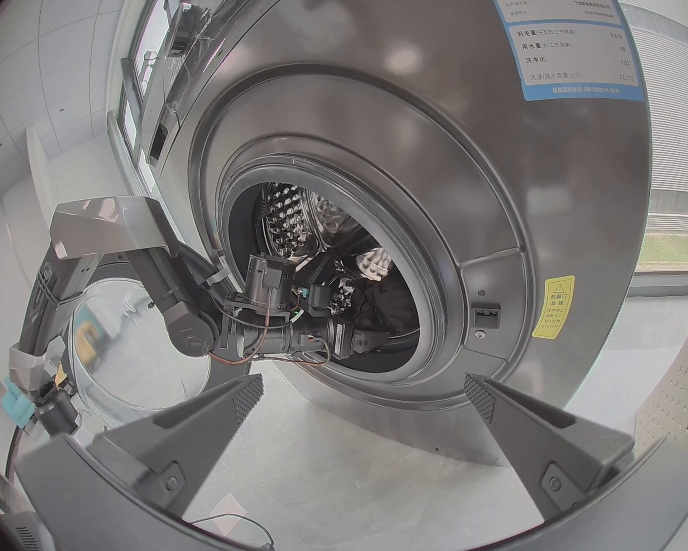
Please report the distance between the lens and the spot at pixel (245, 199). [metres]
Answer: The spot at pixel (245, 199) sits about 0.248 metres away.
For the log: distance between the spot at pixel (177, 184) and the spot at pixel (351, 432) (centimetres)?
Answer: Roughly 66.7 centimetres in a straight line.
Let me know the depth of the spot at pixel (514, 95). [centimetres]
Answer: It's 6.0 centimetres away.
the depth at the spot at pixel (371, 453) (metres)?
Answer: 0.445 metres, roughly.
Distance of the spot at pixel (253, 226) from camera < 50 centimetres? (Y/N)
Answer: Y
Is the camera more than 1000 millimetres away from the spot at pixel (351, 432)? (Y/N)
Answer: N
